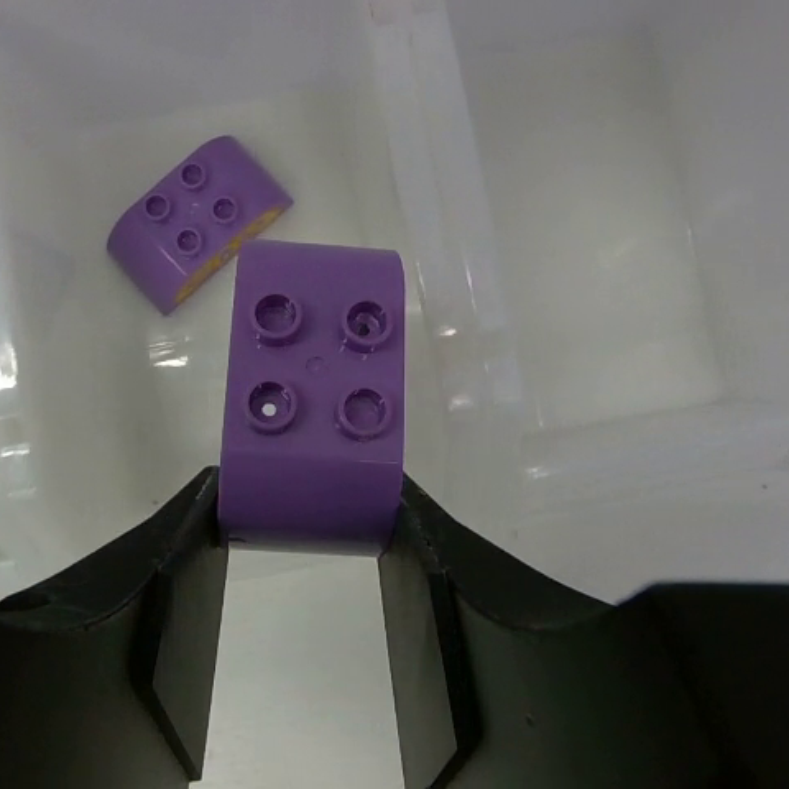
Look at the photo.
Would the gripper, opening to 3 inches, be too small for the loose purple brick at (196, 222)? No.
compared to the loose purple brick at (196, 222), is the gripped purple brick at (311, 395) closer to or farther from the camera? closer
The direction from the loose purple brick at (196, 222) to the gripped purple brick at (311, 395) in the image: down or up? down
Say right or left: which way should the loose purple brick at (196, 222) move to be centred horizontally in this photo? right
